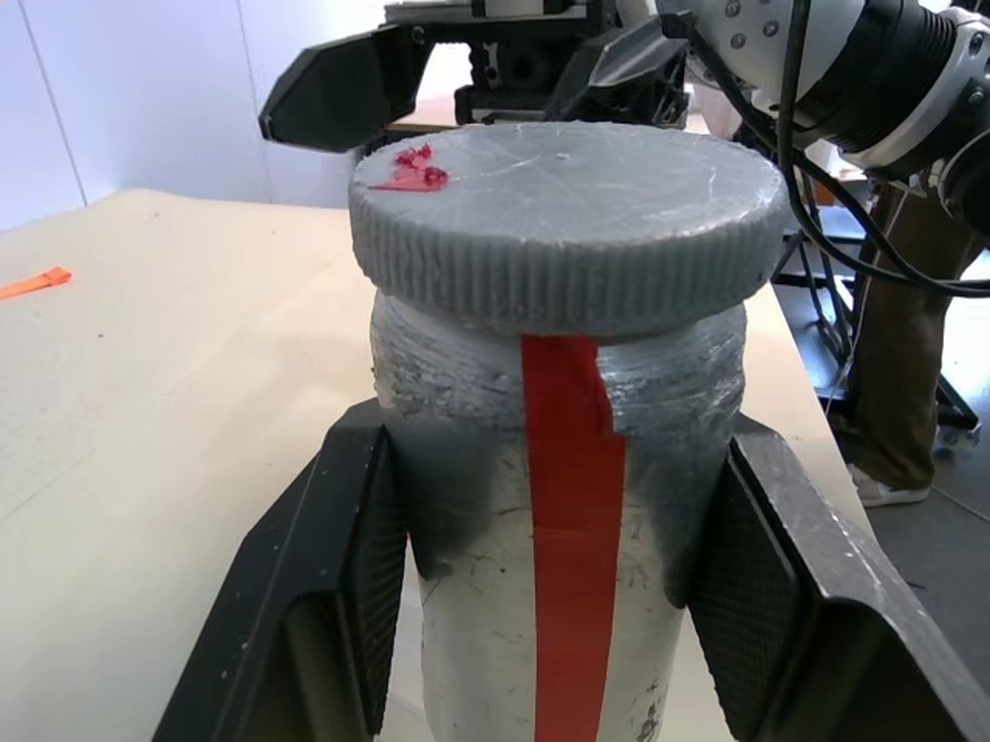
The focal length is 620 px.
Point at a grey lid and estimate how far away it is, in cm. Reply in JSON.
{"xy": [559, 248], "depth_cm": 5.5}
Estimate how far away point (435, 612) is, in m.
0.086
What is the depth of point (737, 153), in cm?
7.5
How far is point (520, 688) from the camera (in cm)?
8.2
